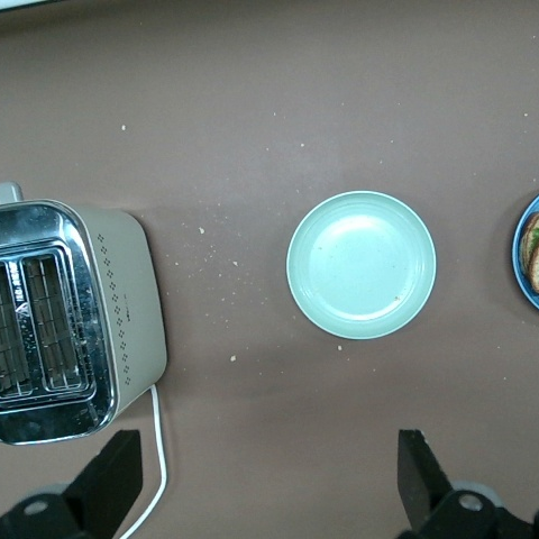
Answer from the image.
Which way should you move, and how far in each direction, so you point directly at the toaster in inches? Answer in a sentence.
For the TCP to aim directly at the toaster, the required in-plane correction is 10.0 inches to the left and 0.9 inches up.
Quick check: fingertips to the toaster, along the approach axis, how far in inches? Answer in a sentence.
To be level with the toaster, the gripper must still advance 11.9 inches.
